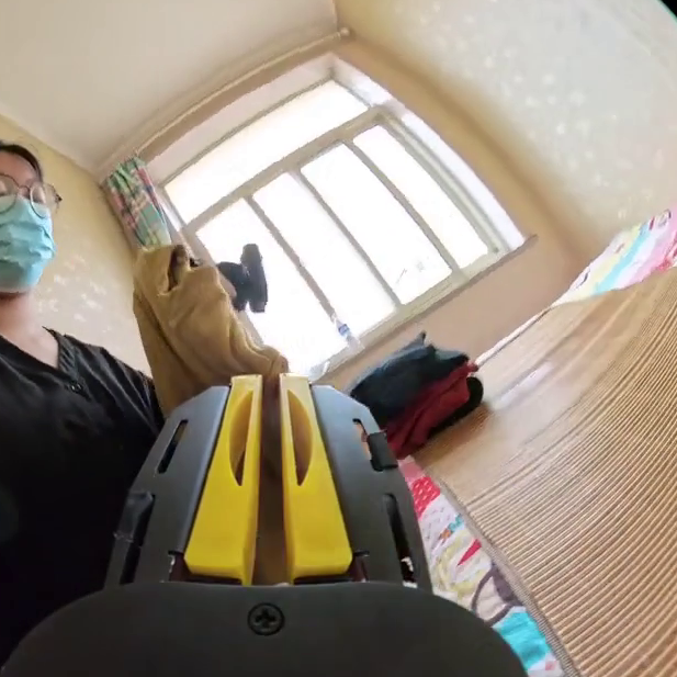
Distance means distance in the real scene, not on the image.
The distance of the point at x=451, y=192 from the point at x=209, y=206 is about 175 centimeters.
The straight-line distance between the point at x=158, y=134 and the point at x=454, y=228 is 236 centimeters.
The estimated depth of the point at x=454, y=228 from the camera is 197 centimeters.
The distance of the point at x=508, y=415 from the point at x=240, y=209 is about 212 centimeters.
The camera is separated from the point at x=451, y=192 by 197 centimeters.
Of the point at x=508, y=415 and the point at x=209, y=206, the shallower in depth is the point at x=508, y=415.
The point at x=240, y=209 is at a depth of 210 centimeters.
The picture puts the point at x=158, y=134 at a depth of 194 centimeters.
